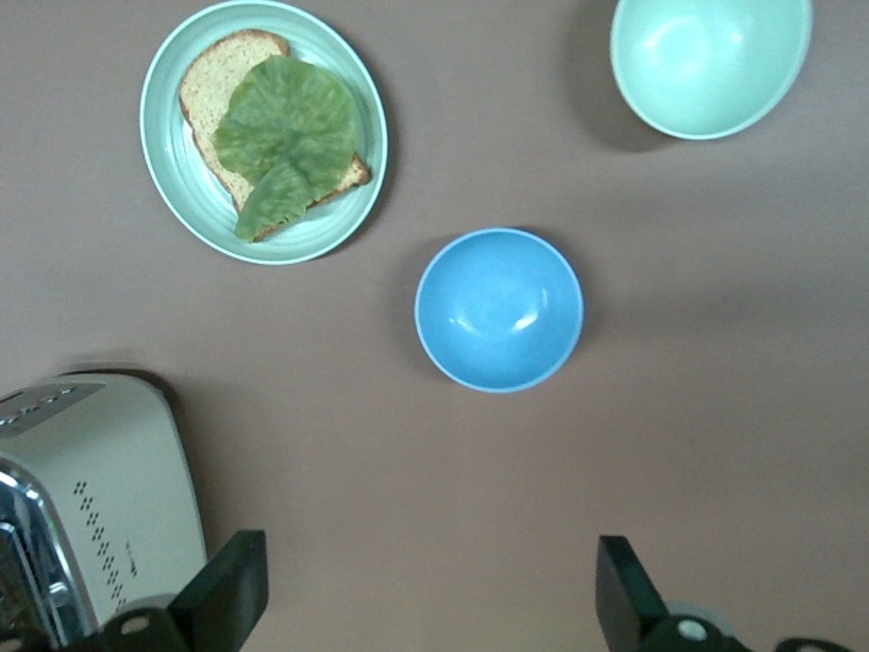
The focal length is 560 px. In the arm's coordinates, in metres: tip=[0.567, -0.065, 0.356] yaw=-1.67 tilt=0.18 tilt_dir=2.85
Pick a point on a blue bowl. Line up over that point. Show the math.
Blue bowl: pixel (500, 296)
Spot straight below the gripper: (469, 321)
Gap right in the image: about 0.028 m
Gap up in the image: about 0.023 m
Image right, in the arm's axes = (cos(yaw), sin(yaw)) = (cos(-1.67), sin(-1.67)) = (-0.099, -0.995)
Image up, in the arm's axes = (-sin(yaw), cos(yaw)) = (0.995, -0.099)
Move = gap right * image right + gap up * image up = 0.028 * (-0.099, -0.995) + 0.023 * (0.995, -0.099) = (0.020, -0.030) m
New position = tip + move = (0.567, -0.065) + (0.020, -0.030) = (0.587, -0.095) m
Length of the move = sqrt(0.020^2 + (-0.030)^2) = 0.036 m
Lined up already (within 0.02 m)? 0.036 >= 0.02, so no
